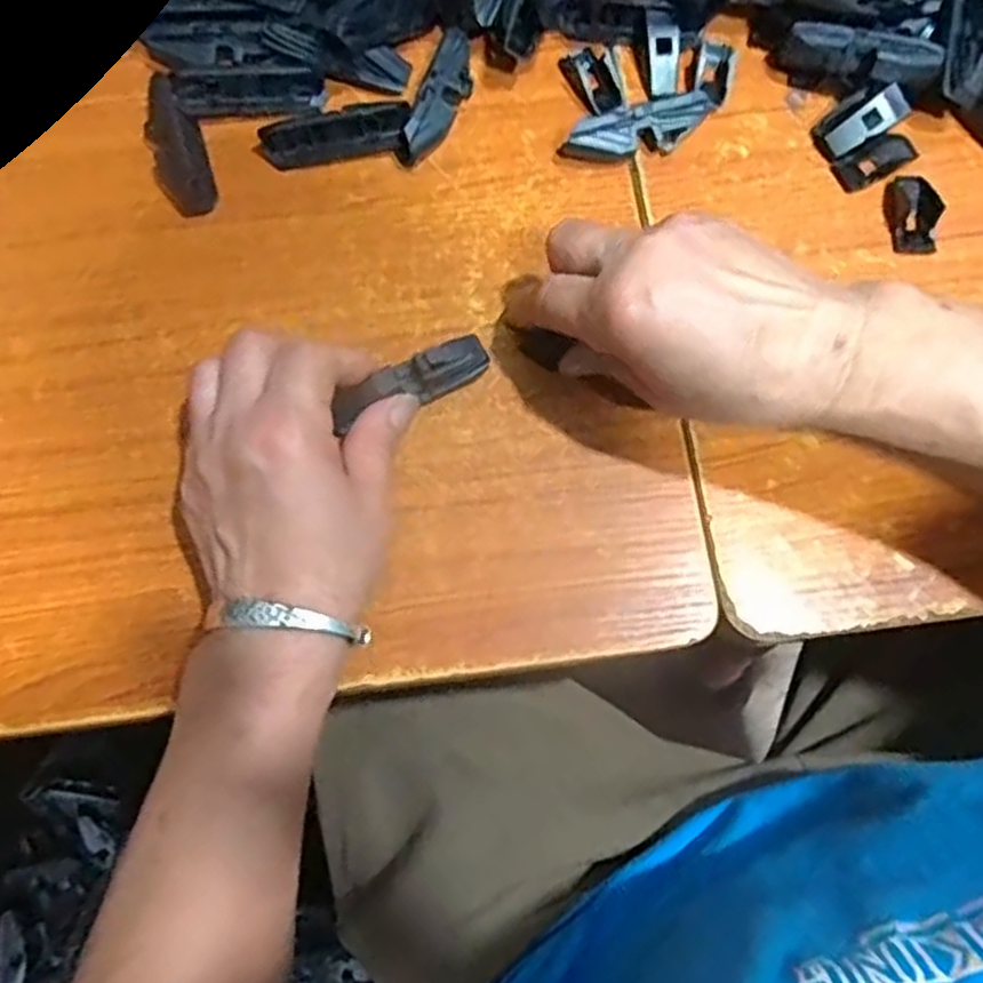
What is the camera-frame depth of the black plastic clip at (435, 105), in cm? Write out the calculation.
Edges: (466, 34), (406, 166)
Real size across the view ≈ 7.1 cm
Size in the image = √((466 - 406)² + (166 - 34)²) = 145 px
Focal length ≈ 800 px
Depth = focal length × real size / size in the image = 800 × 7.1 / 145 = 39.2 cm
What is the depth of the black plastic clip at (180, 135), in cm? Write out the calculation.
Edges: (156, 72), (195, 217)
Real size across the view ≈ 7.4 cm
Size in the image = √((195 - 156)² + (217 - 72)²) = 150 px
Depth = focal length × real size / size in the image = 800 × 7.4 / 150 = 39.5 cm
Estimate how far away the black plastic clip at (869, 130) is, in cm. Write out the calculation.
Edges: (822, 156), (909, 105)
Real size across the view ≈ 5.0 cm
Size in the image = √((909 - 822)² + (156 - 105)²) = 101 px
Depth = focal length × real size / size in the image = 800 × 5.0 / 101 = 39.6 cm
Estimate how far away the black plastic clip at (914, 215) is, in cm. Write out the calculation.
Edges: (914, 175), (914, 255)
Real size across the view ≈ 3.9 cm
Size in the image = 255 - 175 = 80 px
Depth = focal length × real size / size in the image = 800 × 3.9 / 80 = 39.0 cm
